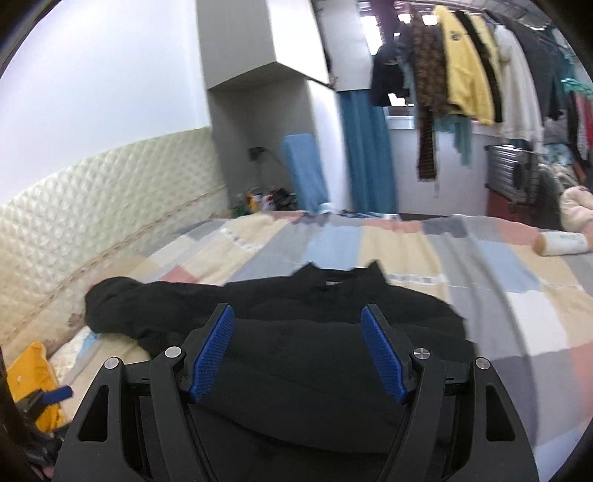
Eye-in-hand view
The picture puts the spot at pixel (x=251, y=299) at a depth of 43.0 cm.
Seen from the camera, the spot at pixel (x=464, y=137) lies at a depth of 107.3 cm.
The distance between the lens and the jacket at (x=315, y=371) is 21.0 cm.
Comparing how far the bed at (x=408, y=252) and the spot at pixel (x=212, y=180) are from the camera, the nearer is the bed at (x=408, y=252).
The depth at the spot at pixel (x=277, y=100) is 119.5 cm.
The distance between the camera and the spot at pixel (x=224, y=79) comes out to 89.1 cm.
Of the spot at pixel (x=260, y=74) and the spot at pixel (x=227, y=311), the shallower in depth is the spot at pixel (x=227, y=311).
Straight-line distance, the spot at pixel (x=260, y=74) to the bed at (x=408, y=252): 107.6 cm.
